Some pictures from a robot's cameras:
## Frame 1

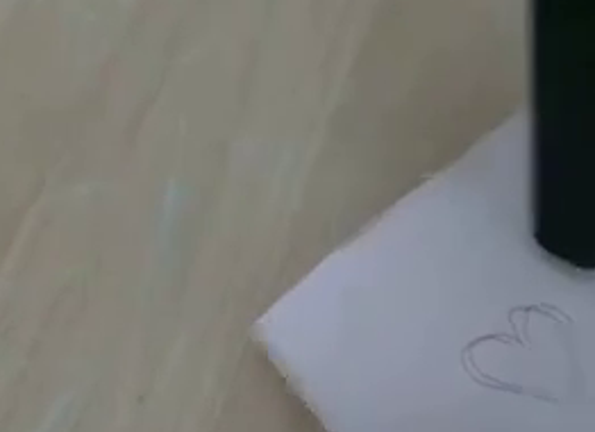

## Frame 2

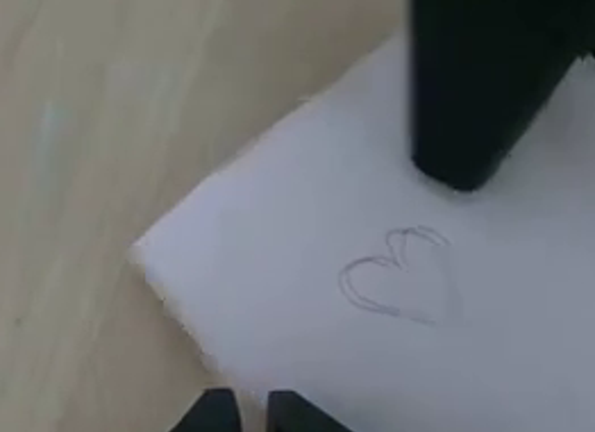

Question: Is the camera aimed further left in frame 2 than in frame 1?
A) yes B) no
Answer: B

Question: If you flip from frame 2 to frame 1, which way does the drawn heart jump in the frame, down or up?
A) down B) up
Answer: A

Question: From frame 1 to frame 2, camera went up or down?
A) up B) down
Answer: B

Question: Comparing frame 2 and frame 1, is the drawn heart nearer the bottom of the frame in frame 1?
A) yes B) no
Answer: A

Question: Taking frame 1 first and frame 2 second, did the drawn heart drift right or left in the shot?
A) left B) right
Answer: A

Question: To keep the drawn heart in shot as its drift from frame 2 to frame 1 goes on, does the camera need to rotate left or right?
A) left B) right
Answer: B

